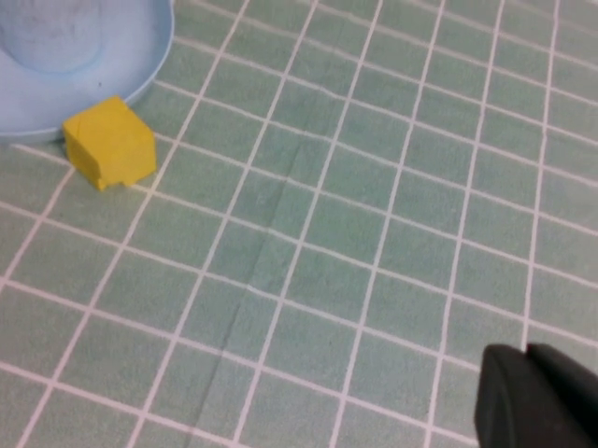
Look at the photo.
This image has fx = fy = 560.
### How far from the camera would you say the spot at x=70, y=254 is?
Maybe 13.0 inches.

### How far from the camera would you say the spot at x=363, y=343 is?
Maybe 13.1 inches.

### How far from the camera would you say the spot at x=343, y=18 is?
Maybe 18.3 inches.

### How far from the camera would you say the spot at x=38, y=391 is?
Maybe 11.5 inches.

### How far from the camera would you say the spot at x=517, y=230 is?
Maybe 15.4 inches.

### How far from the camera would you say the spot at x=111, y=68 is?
Maybe 15.7 inches.

